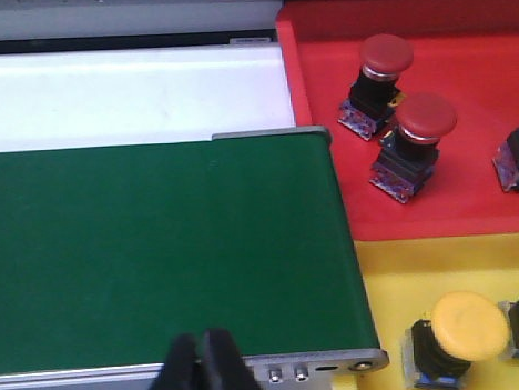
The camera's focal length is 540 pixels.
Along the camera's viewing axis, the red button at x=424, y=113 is 35.5 cm out.
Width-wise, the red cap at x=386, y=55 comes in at 3.5 cm.
